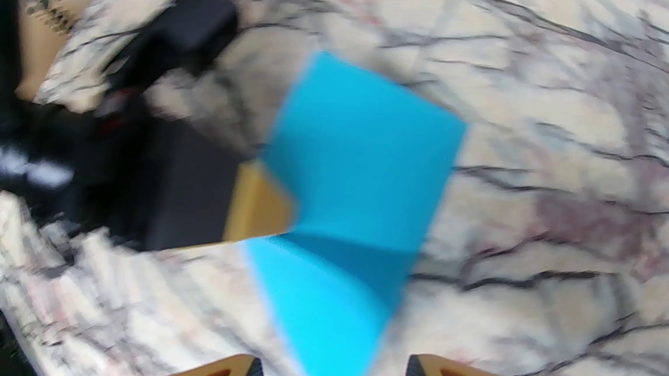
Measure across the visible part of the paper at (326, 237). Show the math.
Real size: about 15.3 cm
Edge pixels: (287, 336), (390, 82)
Size in the image = sqrt((390 - 287)^2 + (336 - 82)^2) = 274 px
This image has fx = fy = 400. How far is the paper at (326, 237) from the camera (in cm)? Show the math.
Depth = focal length * real size / size in the image = 400 * 15.3 / 274 = 22.3 cm
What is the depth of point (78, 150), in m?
0.13
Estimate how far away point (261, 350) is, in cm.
22.0
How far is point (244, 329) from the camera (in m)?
0.23
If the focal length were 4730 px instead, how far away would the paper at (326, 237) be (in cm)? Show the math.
Depth = focal length * real size / size in the image = 4730 * 15.3 / 274 = 264.1 cm
